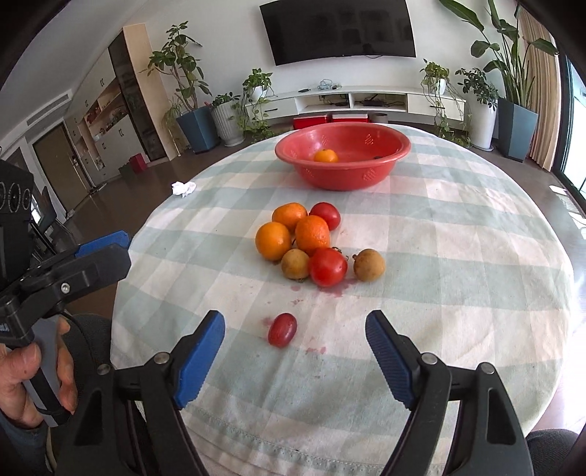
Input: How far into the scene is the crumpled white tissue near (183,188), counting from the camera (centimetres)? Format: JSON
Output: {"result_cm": 37.6}
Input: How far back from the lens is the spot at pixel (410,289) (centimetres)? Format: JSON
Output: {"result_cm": 17.2}
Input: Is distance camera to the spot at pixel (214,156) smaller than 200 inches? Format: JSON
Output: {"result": true}
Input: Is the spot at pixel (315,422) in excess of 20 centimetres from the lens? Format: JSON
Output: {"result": false}
